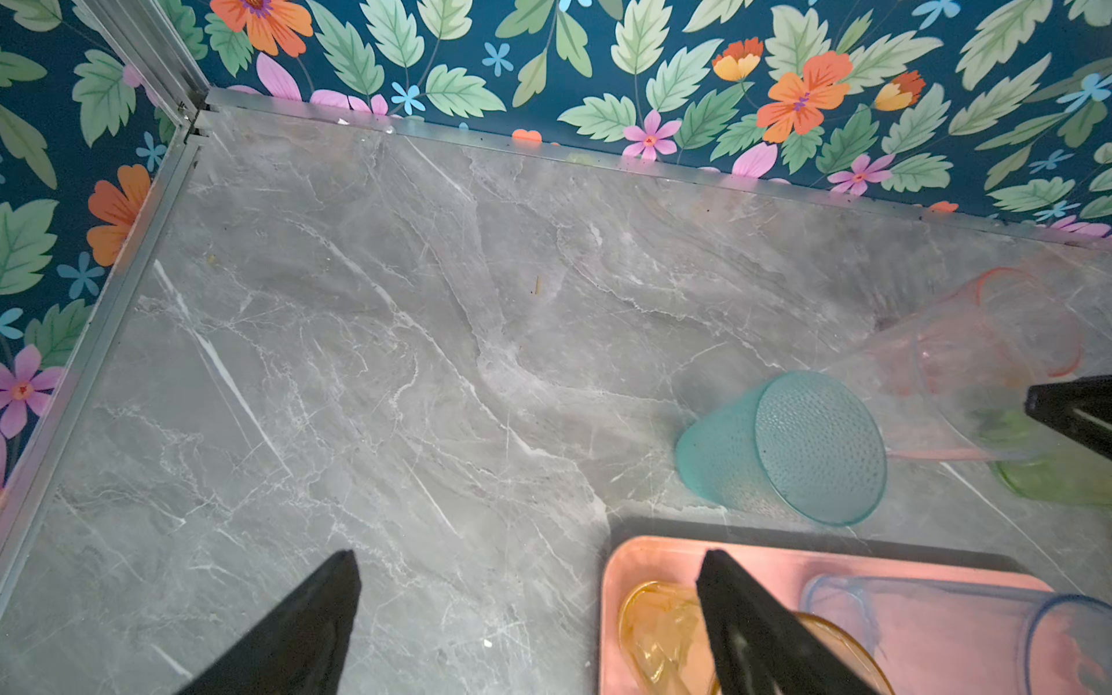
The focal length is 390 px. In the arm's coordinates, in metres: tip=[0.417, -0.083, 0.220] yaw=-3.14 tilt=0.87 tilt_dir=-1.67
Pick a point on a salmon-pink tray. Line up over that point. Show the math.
Salmon-pink tray: at (650, 558)
Going straight down, the gripper lands at: (494, 543)
Error right in the picture: about 0.117 m
Error up in the picture: about -0.011 m
Picture right, in the arm's axes = (cos(yaw), sin(yaw)) = (cos(-3.14), sin(-3.14)) = (-1.000, -0.002)
Picture up, in the arm's axes = (-sin(yaw), cos(yaw)) = (0.002, -1.000)
Move = error right * picture right + error up * picture up = 0.117 * (-1.000, -0.002) + (-0.011) * (0.002, -1.000) = (-0.117, 0.011) m
Target = tip + move = (0.417, -0.083) + (-0.117, 0.011) = (0.300, -0.072) m
Length of the move = sqrt((-0.117)^2 + 0.011^2) = 0.118 m
Already lined up (within 0.02 m)? 0.118 >= 0.02, so no
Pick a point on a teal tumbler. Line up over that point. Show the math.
Teal tumbler: at (789, 447)
Going straight down, the gripper lands at: (494, 543)
Error right in the picture: about 0.155 m
Error up in the picture: about 0.046 m
Picture right, in the arm's axes = (cos(yaw), sin(yaw)) = (cos(-3.14), sin(-3.14)) = (-1.000, -0.002)
Picture up, in the arm's axes = (-sin(yaw), cos(yaw)) = (0.002, -1.000)
Move = error right * picture right + error up * picture up = 0.155 * (-1.000, -0.002) + 0.046 * (0.002, -1.000) = (-0.155, -0.046) m
Target = tip + move = (0.417, -0.083) + (-0.155, -0.046) = (0.262, -0.129) m
Length of the move = sqrt((-0.155)^2 + (-0.046)^2) = 0.162 m
Already lined up (within 0.02 m)? 0.162 >= 0.02, so no
